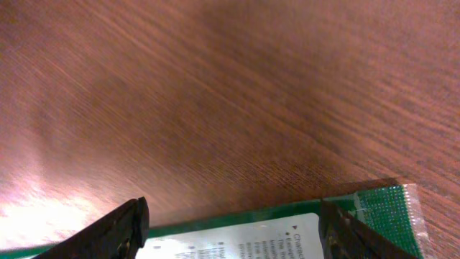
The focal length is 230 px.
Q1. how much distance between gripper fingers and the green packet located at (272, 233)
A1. 34 mm

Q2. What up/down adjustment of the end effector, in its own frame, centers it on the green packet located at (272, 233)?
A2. down: 24 mm

